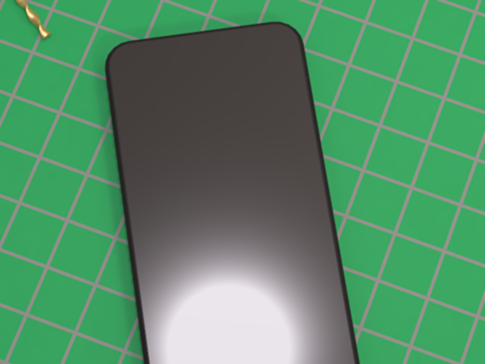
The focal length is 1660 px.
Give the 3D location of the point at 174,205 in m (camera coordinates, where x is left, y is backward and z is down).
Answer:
(0.024, -0.577, 0.008)

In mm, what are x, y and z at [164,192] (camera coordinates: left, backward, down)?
(27, -578, 4)

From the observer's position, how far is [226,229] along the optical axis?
574 mm

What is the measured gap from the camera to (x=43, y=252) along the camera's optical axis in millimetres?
579

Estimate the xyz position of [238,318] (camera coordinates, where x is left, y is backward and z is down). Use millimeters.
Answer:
(1, -564, 46)

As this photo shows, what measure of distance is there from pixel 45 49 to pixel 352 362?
161mm

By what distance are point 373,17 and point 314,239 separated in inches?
3.59

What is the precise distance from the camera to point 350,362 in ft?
1.834

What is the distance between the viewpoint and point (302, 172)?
22.87 inches

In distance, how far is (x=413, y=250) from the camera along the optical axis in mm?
581

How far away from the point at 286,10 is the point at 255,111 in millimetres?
45

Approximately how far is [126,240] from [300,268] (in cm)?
6.2

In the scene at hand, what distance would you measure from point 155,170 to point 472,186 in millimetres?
113

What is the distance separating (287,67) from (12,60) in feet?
0.329

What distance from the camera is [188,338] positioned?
0.561 metres

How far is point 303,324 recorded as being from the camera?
0.563 meters

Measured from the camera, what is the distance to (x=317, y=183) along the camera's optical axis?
0.580 meters

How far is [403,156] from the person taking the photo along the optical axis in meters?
0.592
